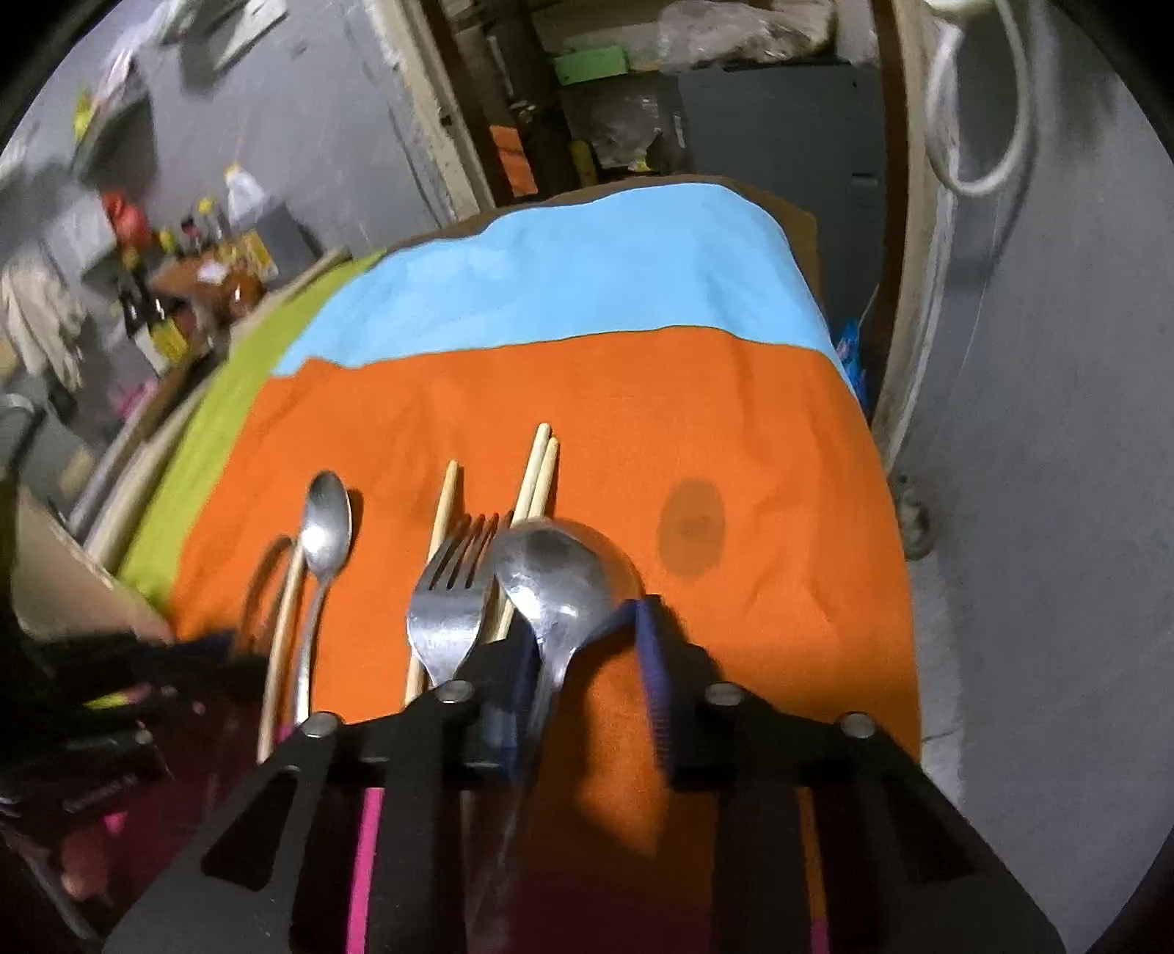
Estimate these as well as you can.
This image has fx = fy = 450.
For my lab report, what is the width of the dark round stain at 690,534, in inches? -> Around 0.8 inches.
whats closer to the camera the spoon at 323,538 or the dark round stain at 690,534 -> The dark round stain.
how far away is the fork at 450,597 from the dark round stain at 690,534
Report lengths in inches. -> Around 2.9 inches.
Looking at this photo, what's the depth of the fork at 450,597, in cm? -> Around 12.5 centimetres.
